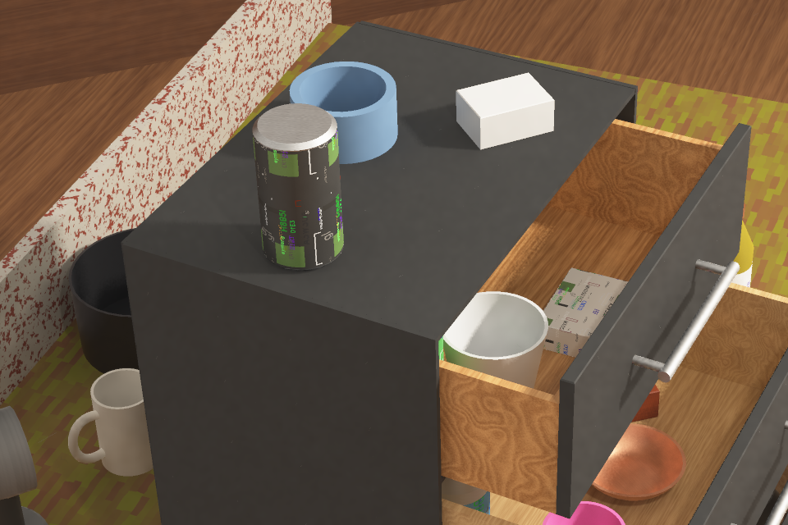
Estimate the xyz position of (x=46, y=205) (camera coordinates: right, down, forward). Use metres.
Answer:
(-0.709, -0.116, 3.848)

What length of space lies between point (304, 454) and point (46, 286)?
2.108 feet

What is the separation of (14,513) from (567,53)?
104.61 inches

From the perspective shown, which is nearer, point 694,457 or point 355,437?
point 355,437

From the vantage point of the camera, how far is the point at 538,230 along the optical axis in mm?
1800

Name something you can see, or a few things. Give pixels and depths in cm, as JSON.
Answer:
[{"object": "bowl", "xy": [642, 465], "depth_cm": 174.4}, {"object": "box", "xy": [505, 111], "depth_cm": 163.6}]

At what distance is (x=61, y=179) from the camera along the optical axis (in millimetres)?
3924

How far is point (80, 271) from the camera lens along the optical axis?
7.059ft

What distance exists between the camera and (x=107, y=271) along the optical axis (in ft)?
7.21

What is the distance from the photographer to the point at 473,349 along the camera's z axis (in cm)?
160.9

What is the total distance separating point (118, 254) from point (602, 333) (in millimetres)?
889

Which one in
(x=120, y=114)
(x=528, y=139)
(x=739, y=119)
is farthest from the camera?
(x=120, y=114)

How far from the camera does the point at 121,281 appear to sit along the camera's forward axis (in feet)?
7.27

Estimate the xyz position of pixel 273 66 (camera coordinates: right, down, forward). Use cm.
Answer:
(-16.6, -27.1, 260.2)

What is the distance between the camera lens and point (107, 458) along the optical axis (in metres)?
1.99

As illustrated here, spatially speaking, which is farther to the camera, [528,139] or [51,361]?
[51,361]

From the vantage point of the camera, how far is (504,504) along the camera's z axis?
1715 mm

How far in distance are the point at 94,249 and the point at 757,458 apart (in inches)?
34.56
